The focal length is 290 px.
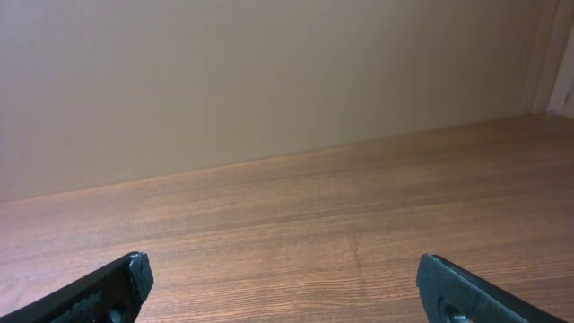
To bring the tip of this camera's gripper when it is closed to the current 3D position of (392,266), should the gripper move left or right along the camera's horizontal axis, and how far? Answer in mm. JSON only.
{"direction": "right", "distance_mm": 118}

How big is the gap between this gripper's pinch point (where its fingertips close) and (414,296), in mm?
242

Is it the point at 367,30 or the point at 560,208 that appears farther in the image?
the point at 367,30

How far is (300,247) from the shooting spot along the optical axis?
366 millimetres

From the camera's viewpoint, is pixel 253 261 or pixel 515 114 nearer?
pixel 253 261

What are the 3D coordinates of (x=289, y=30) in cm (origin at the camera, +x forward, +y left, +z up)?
(51.4, -0.9, 23.1)

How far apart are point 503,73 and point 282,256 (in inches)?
21.56

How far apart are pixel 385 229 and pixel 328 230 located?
0.072 m

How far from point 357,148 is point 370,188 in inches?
6.02

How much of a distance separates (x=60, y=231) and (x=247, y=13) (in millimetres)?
503

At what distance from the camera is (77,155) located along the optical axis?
0.624m

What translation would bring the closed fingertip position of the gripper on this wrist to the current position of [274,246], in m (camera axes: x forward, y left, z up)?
(0.282, 0.012, -0.076)

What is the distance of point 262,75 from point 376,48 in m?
0.215

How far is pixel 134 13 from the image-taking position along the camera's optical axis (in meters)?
0.499

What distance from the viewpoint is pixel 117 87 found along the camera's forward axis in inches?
21.92

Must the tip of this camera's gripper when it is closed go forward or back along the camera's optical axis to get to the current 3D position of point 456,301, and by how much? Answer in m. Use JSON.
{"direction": "back", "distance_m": 0.018}

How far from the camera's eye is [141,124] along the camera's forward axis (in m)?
0.592

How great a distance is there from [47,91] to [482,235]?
0.757 meters

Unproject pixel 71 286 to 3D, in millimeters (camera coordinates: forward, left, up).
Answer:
(67, 49, -29)

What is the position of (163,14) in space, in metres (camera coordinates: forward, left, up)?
(0.500, 0.209, 0.252)

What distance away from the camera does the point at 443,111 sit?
0.585 metres

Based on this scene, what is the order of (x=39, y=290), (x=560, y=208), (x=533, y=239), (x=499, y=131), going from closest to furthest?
(x=533, y=239) < (x=560, y=208) < (x=39, y=290) < (x=499, y=131)

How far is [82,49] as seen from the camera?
52.5 centimetres

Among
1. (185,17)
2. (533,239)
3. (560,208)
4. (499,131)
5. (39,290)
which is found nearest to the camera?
(533,239)

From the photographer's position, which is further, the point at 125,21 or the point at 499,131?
the point at 499,131

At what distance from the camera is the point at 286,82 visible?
55.5 centimetres

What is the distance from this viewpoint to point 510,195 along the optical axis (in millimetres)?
381
